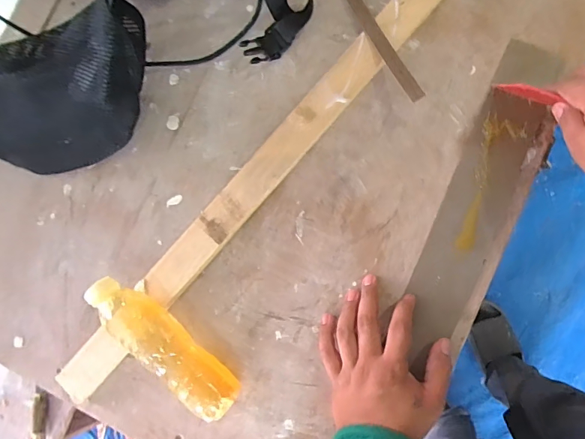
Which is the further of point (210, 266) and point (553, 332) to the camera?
point (553, 332)

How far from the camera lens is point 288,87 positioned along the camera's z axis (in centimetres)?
49.0

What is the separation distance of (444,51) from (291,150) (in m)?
0.20

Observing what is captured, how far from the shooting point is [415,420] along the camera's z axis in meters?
0.37

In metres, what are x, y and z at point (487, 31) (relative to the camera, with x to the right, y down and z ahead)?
(0.214, -0.204, 0.443)

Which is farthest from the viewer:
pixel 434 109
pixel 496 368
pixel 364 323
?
pixel 496 368

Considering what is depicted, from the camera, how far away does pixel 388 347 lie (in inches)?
15.19

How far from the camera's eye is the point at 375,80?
0.46m

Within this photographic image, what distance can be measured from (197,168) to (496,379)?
2.873 ft

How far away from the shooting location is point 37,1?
1.853ft

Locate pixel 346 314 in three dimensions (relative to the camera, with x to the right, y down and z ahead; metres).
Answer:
(0.054, 0.094, 0.417)

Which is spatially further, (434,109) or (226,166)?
(226,166)

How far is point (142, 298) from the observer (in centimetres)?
46.9

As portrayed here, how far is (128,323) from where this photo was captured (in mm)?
450

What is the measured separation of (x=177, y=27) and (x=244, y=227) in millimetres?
257

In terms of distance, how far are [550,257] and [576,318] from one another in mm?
173

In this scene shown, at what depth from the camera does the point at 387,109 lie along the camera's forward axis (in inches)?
17.98

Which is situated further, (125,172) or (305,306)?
(125,172)

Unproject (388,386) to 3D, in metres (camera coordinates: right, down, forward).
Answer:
(0.087, 0.151, 0.373)

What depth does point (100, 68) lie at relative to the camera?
0.44 meters

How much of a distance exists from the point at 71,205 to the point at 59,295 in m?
0.10

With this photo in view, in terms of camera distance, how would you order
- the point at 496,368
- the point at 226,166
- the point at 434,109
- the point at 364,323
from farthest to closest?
1. the point at 496,368
2. the point at 226,166
3. the point at 434,109
4. the point at 364,323

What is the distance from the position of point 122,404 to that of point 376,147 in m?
0.39
